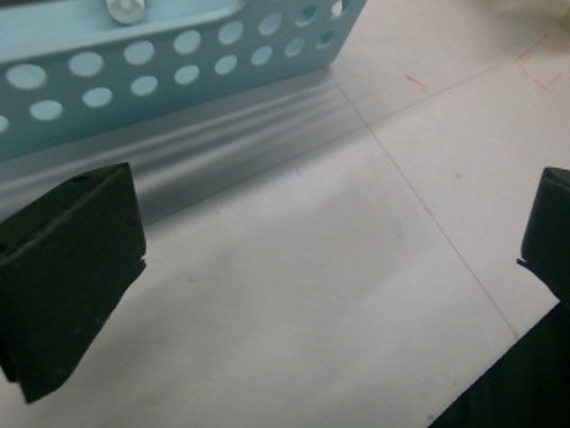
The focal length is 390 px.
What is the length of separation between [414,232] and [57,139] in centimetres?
13.6

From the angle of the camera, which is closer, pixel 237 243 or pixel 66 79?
pixel 66 79

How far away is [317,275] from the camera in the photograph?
0.463ft

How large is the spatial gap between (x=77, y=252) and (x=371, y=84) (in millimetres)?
153

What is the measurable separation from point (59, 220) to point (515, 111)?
0.700 ft

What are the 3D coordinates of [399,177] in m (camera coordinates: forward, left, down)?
(0.165, -0.050, -0.016)

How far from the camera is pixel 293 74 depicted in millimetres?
171

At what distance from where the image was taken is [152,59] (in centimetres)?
12.1

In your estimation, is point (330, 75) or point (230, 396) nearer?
point (230, 396)

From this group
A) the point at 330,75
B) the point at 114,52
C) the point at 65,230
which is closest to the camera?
the point at 65,230

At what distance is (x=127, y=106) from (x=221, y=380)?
9.7cm

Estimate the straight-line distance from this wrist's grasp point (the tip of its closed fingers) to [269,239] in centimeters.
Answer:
4.2

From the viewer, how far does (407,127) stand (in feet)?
0.580

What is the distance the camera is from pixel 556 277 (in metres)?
0.075

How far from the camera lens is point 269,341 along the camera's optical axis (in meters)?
0.129

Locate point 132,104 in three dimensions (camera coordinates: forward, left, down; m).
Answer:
(0.138, 0.053, -0.038)

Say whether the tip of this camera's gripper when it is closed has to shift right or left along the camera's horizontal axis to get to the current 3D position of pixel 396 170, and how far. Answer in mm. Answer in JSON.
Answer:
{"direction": "right", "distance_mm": 38}

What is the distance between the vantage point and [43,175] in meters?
0.135

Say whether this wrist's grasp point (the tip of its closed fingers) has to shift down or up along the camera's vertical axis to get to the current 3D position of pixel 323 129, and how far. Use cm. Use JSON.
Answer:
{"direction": "up", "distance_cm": 3.2}

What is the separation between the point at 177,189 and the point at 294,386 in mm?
79

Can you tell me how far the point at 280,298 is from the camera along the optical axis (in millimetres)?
135

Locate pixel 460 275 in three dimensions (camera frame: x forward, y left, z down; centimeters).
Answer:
(15.3, -7.1, 2.5)

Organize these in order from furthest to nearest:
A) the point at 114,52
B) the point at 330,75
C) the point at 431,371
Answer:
the point at 330,75
the point at 431,371
the point at 114,52

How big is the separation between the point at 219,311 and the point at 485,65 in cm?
18.9

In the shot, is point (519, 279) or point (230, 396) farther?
point (519, 279)

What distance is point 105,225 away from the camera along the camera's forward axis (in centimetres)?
7.6

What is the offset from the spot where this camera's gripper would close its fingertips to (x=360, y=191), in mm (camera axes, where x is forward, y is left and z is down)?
(51, -21, -5)
